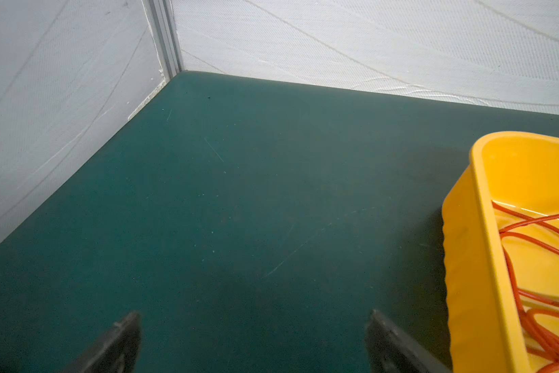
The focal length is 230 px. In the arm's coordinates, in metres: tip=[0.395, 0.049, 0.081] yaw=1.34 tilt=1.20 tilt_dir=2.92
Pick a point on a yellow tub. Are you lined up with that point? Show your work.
Yellow tub: at (507, 168)
Where the gripper would land, going straight down: (252, 361)
Offset right in the picture ≈ 0.218 m
Offset up in the picture ≈ 0.117 m
Picture right, in the arm's axes = (cos(yaw), sin(yaw)) = (cos(1.34), sin(1.34)) = (0.229, 0.973)
Picture up, in the arm's axes = (-sin(yaw), cos(yaw)) = (-0.973, 0.229)
Move = offset right * picture right + offset up * picture up = 0.218 * (0.229, 0.973) + 0.117 * (-0.973, 0.229) = (-0.064, 0.239) m
Goal = tip + move = (0.395, 0.049) + (-0.064, 0.239) = (0.331, 0.288) m
Length of the move = sqrt((-0.064)^2 + 0.239^2) = 0.247 m
Lined up (within 0.02 m)? 0.247 >= 0.02, so no
